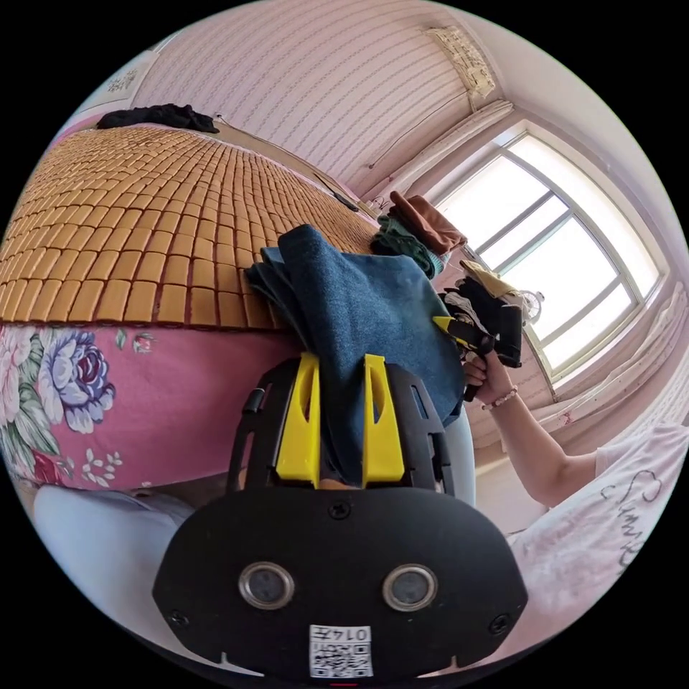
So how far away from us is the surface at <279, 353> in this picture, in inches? Looks like 7.3in.
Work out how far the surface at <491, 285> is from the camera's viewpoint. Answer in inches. It's 26.1in away.
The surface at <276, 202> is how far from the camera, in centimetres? I'd estimate 42.0cm.
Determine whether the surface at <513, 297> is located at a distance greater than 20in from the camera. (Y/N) Y
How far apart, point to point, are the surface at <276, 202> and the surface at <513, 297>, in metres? Somewhere around 0.881m.
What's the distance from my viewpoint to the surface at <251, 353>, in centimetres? I'd say 16.5cm.
